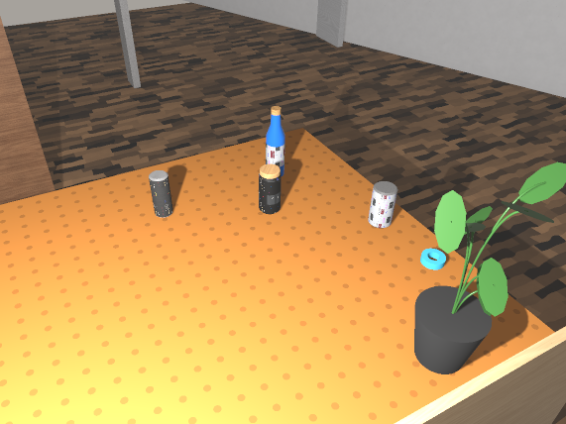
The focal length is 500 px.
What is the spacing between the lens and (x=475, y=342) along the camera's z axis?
0.943 metres

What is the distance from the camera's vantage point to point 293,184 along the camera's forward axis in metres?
1.576

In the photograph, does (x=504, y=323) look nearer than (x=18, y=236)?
Yes

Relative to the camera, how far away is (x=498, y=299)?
0.816 meters

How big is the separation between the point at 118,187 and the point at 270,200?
49.7 cm

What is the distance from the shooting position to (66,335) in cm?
108.7

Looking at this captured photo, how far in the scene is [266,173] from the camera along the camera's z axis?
4.484 ft

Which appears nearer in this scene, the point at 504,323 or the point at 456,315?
the point at 456,315

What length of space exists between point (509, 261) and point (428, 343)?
1.458 metres

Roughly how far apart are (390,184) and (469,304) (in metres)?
0.451

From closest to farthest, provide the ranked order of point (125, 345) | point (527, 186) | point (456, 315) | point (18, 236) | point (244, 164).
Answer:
point (527, 186), point (456, 315), point (125, 345), point (18, 236), point (244, 164)

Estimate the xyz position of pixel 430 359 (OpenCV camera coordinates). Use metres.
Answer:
(0.299, 0.299, 1.012)

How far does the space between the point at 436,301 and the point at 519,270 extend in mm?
1389

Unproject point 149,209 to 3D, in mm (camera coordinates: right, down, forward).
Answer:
(-396, -8, 1456)

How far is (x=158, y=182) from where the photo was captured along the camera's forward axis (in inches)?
53.07

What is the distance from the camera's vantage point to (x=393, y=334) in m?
1.113

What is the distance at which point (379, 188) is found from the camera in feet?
4.439
